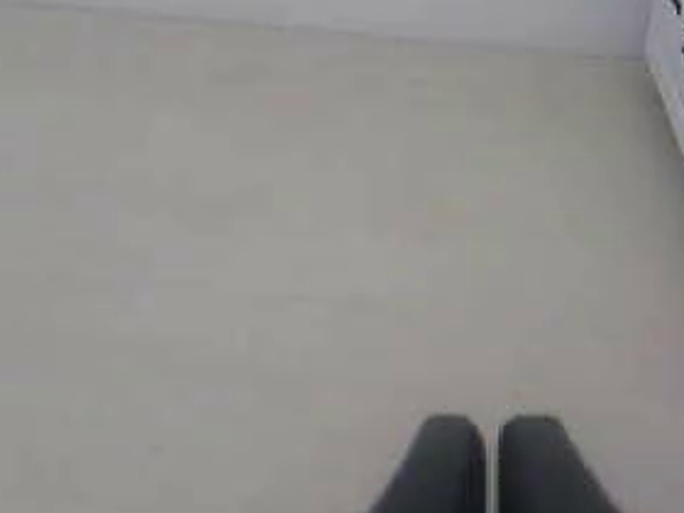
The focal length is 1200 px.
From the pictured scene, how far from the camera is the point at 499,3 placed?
64.8 centimetres

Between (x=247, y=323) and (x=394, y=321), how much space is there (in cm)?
5.4

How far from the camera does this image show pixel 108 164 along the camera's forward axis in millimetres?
548

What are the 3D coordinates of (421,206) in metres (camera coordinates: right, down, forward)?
(0.035, -0.022, 0.531)

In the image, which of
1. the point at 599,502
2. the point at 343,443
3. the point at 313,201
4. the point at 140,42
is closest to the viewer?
the point at 599,502

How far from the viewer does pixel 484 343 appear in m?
0.450

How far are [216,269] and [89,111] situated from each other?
0.147 m

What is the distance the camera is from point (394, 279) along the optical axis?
0.482 m

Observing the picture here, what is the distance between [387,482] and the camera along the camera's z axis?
0.388m

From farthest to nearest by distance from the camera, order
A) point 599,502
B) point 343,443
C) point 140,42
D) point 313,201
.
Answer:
point 140,42, point 313,201, point 343,443, point 599,502

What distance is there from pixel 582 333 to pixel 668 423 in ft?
0.184

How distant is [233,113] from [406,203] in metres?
0.113

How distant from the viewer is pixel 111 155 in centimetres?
55.6

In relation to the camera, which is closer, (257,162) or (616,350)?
(616,350)

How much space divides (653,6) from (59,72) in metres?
0.311

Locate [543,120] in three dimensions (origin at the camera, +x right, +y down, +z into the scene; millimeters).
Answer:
(102, -69, 603)

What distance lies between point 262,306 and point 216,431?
0.069 metres

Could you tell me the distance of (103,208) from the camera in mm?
519

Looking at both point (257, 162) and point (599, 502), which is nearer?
point (599, 502)

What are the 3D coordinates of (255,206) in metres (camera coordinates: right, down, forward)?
(-0.037, -0.022, 0.524)

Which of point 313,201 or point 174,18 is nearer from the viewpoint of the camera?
point 313,201

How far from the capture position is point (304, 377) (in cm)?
43.1

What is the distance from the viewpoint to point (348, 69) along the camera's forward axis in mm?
644
